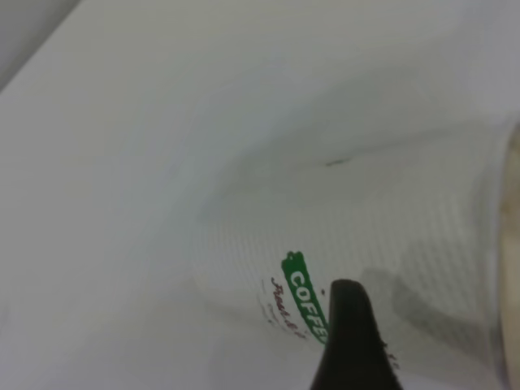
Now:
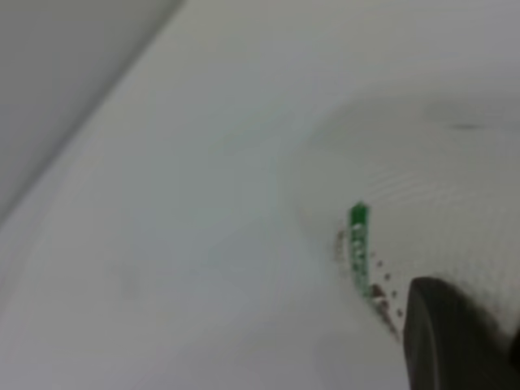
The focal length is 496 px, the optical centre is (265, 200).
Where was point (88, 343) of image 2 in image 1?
out of view
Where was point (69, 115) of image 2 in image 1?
out of view
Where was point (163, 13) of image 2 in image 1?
[31, 42]
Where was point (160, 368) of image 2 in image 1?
out of view
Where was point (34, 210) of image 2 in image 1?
out of view
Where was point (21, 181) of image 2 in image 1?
out of view
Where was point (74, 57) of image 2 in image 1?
out of view
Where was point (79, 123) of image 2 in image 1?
out of view
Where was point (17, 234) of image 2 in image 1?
out of view
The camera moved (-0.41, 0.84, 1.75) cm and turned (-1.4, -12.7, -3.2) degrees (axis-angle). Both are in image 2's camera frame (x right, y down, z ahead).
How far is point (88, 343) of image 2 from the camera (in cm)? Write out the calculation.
Match in image 1: out of view, so can't triangulate
Depth ≈ 41.2 cm
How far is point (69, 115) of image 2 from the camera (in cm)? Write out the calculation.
Match in image 1: out of view, so can't triangulate
Depth ≈ 46.1 cm
